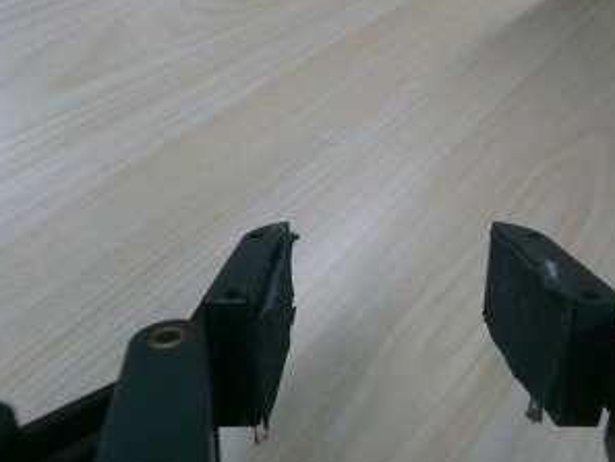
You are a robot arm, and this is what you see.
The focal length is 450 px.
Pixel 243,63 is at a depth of 8.3in.
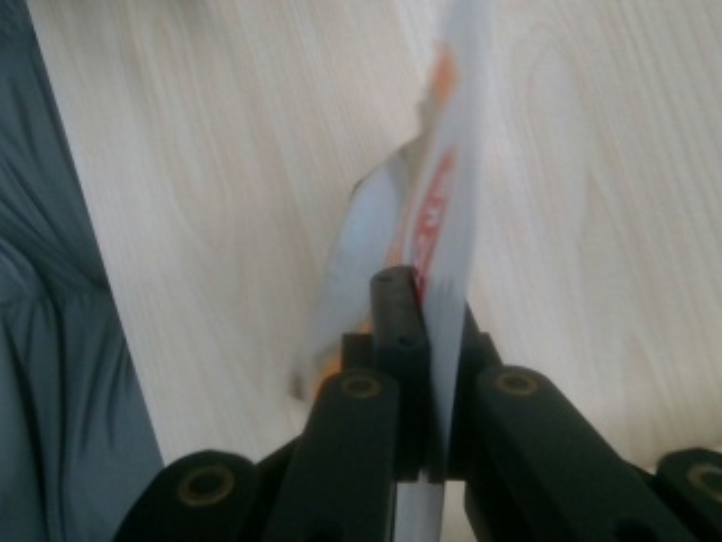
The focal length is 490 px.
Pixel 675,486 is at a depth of 2.1in.
